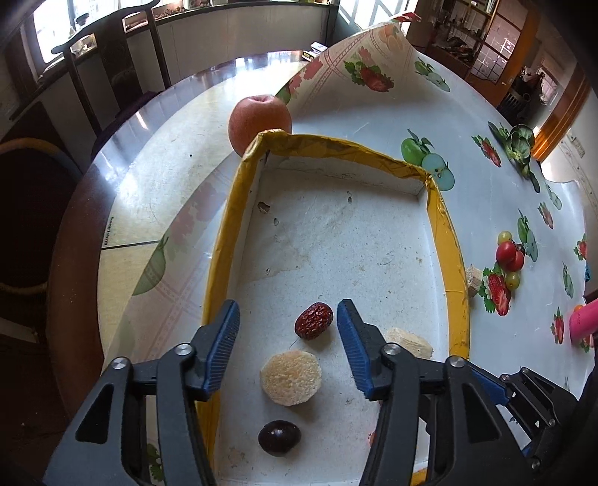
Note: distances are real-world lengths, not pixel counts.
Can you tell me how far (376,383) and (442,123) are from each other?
0.40 metres

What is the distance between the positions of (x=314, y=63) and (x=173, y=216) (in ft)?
0.89

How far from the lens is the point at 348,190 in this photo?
22.2 centimetres

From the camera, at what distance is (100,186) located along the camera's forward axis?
0.25 m

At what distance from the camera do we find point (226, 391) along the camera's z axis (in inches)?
5.35

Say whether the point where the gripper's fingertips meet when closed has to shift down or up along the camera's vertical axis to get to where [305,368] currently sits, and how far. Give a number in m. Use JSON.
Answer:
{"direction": "down", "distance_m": 0.039}

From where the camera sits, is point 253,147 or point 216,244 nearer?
point 216,244

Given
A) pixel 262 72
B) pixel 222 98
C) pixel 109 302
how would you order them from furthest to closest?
pixel 262 72 → pixel 222 98 → pixel 109 302

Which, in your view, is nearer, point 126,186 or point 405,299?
point 405,299

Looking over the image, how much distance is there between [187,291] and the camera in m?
0.17

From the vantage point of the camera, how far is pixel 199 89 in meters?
0.37

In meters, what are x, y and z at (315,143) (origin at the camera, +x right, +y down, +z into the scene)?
(0.026, -0.094, 0.198)

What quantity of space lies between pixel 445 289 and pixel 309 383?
145 mm

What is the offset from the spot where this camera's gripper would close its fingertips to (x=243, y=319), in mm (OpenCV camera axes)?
(-33, 20, 31)

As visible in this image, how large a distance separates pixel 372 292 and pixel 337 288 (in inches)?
1.21

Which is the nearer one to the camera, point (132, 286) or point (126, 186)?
point (132, 286)

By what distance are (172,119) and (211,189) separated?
0.23 m

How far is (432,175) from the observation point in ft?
0.83

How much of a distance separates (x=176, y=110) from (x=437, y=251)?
45.0cm

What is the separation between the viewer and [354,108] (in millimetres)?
275

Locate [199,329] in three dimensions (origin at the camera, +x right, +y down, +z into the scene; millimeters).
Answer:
(-38, 37, 91)

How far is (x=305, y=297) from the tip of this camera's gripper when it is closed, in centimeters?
4.6

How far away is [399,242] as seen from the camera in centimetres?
20.4

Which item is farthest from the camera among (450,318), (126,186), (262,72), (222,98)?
(262,72)

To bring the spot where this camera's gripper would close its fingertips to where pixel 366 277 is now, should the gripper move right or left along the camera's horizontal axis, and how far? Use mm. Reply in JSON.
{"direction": "right", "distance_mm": 67}

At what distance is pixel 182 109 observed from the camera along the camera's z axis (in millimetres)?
331

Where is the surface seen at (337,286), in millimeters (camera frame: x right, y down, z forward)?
(40, 33, 181)
